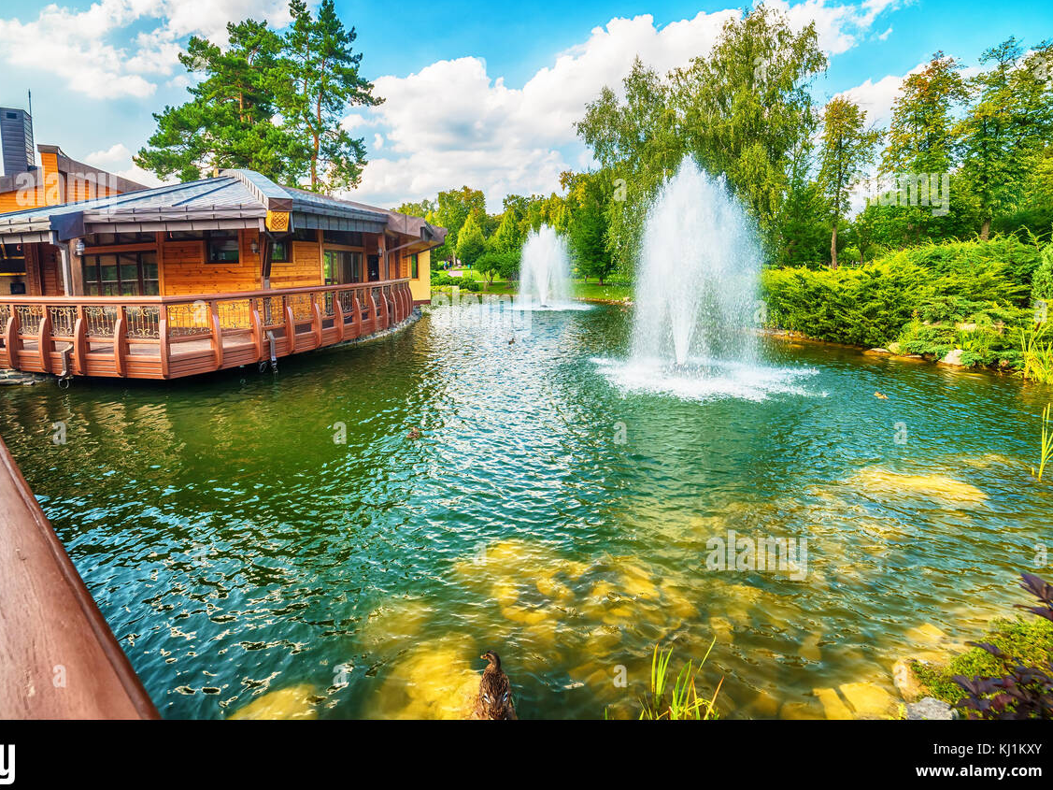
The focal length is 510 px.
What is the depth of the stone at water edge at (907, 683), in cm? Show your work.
Edges: (895, 661), (919, 699)
True size ~ 32.1 cm
Apparent size = sqrt((919 - 895)**2 + (699 - 661)**2) = 45 px
Distance = focal length * true size / apparent size = 510 * 32.1 / 45 = 363.8 cm
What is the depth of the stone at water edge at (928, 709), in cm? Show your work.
Edges: (905, 711), (958, 712)
True size ~ 35.1 cm
Apparent size = sqrt((958 - 905)**2 + (712 - 711)**2) = 53 px
Distance = focal length * true size / apparent size = 510 * 35.1 / 53 = 337.8 cm
